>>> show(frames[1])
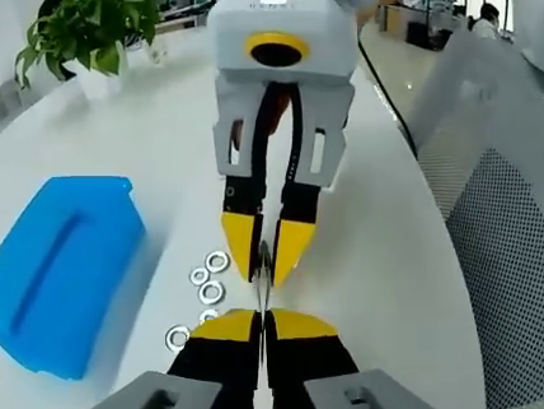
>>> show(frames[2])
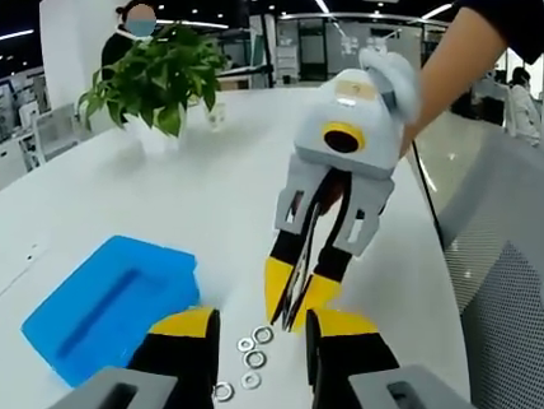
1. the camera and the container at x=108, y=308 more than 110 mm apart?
Yes
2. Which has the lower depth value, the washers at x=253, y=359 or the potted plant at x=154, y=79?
The washers
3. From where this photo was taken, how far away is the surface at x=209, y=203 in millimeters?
Approx. 434 mm
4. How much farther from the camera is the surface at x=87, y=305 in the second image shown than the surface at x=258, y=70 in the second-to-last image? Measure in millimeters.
100 mm
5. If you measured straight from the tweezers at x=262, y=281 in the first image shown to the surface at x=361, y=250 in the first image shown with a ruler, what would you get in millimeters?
Approx. 79 mm
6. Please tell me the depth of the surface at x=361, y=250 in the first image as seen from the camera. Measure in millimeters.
Approx. 198 mm
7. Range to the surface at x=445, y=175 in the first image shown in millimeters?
Approx. 261 mm
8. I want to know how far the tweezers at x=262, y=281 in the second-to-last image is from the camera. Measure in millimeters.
Approx. 186 mm
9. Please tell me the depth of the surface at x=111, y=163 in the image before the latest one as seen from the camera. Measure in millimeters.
Approx. 310 mm
